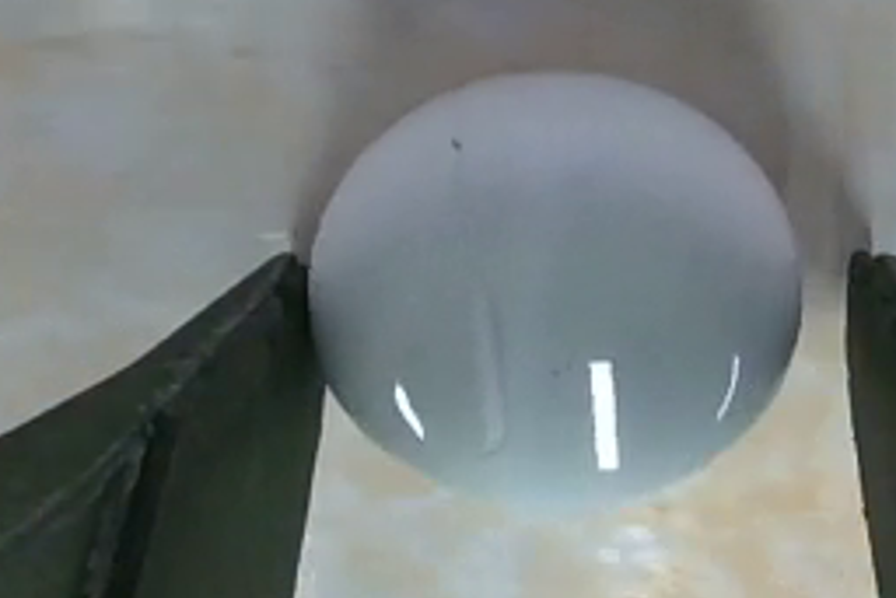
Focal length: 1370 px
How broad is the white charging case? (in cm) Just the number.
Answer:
4.8
